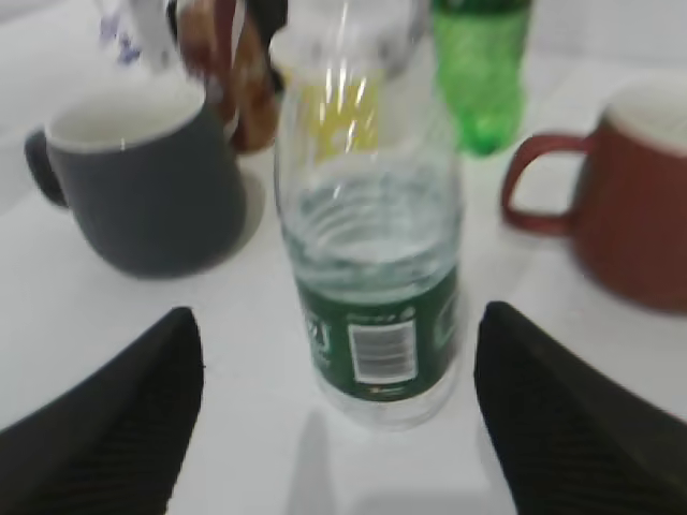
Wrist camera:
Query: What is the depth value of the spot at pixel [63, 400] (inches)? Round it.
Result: 3 in from the camera.
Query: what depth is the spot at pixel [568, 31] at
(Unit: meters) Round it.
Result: It's about 0.45 m away.
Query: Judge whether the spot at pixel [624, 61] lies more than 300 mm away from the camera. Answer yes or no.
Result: Yes
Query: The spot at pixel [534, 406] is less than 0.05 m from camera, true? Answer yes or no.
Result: No
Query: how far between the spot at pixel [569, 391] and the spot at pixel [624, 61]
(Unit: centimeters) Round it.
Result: I get 43 cm.
